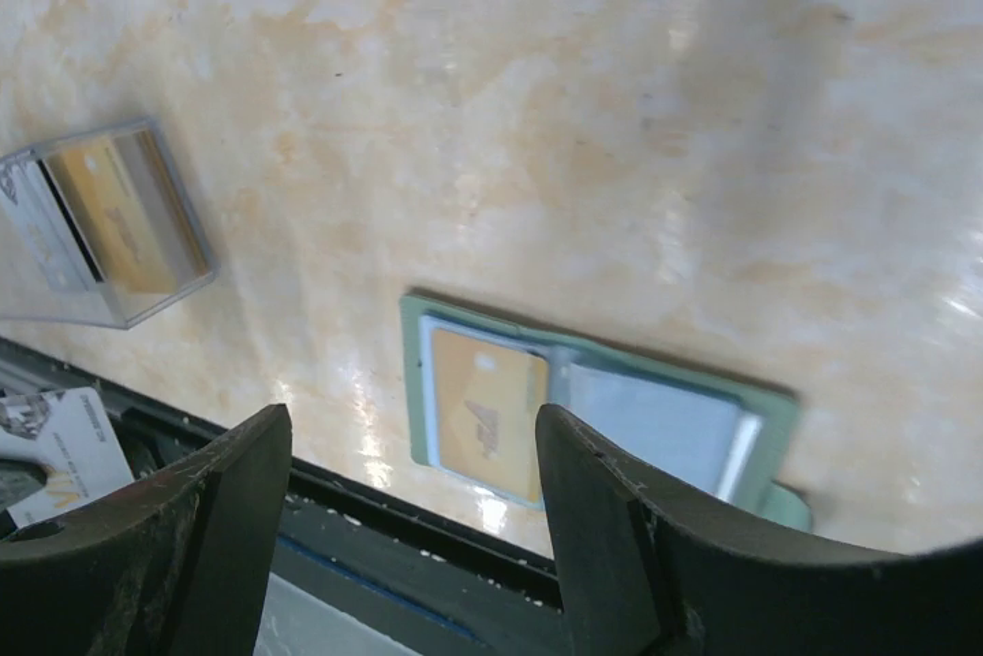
Suppose something hits the yellow credit card at (490,379) on the side opposite the pale whitish card at (48,429). Does the yellow credit card at (490,379) move left or right in the image?
[a] right [b] left
b
If the pale whitish card at (48,429) and the yellow credit card at (490,379) swapped places, on which side of the pale whitish card at (48,429) would the yellow credit card at (490,379) then be in the image, left or right?
[a] right [b] left
b
